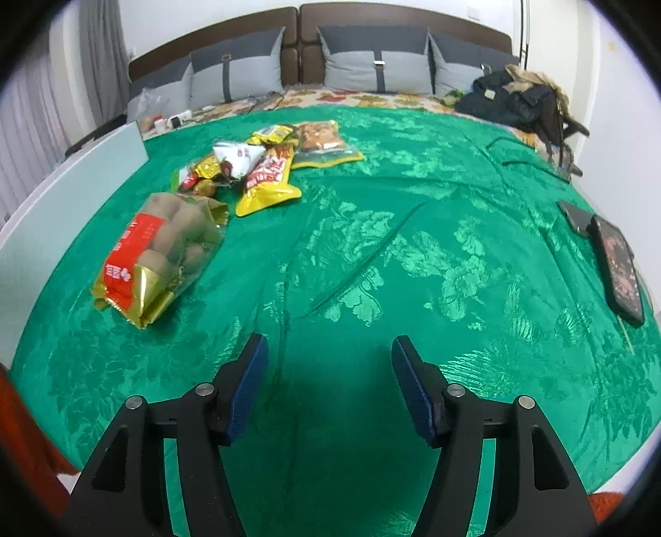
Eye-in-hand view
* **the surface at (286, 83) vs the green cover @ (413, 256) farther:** the surface at (286, 83)
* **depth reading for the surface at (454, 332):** 14.0 centimeters
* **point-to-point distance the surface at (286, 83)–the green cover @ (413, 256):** 142.1 centimeters
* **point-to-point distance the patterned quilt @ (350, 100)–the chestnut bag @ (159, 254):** 101.2 centimeters
